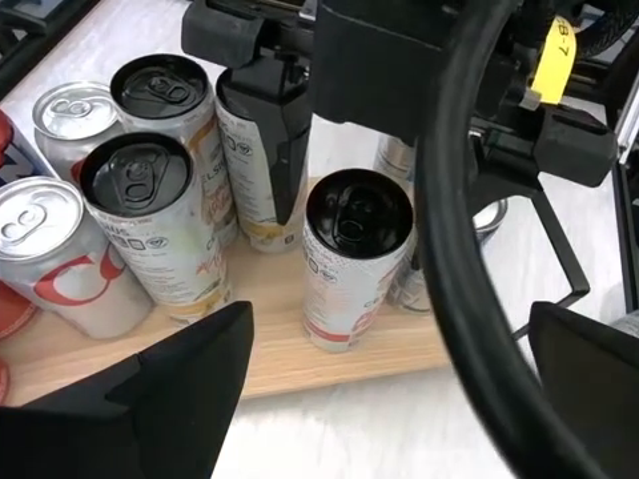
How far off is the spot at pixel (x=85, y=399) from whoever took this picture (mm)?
The spot at pixel (x=85, y=399) sits about 61 millimeters away.
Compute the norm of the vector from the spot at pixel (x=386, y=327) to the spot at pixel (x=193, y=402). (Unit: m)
About 0.283 meters apart.
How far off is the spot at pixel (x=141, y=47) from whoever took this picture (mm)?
562 millimeters or so.
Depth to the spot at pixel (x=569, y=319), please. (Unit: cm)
Approximately 8.8 centimeters.
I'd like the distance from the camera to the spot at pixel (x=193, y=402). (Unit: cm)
Roughly 7.7 centimeters.
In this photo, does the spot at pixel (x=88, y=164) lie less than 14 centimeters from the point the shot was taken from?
no
